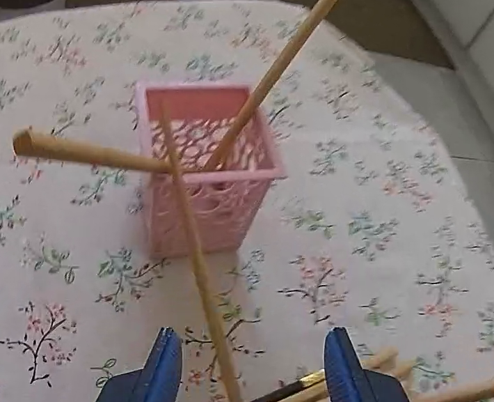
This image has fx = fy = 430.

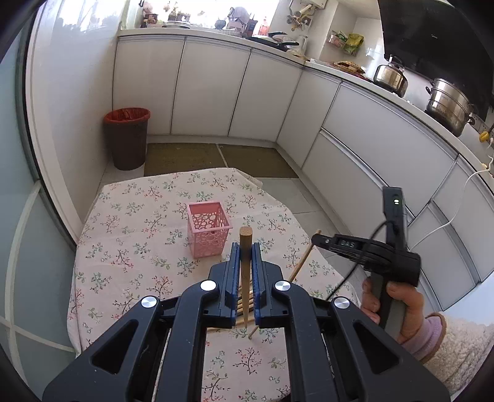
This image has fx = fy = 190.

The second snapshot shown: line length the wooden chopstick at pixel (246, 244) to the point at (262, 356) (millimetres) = 312
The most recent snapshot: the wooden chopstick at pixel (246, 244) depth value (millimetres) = 112
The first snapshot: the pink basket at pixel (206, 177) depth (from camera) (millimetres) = 224
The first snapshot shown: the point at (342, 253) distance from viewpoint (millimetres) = 341
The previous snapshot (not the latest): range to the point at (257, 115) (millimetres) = 261
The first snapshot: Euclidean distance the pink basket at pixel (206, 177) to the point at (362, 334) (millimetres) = 177
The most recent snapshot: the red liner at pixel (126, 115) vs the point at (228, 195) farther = red liner at pixel (126, 115)
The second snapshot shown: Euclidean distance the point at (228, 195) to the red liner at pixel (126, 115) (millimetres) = 849
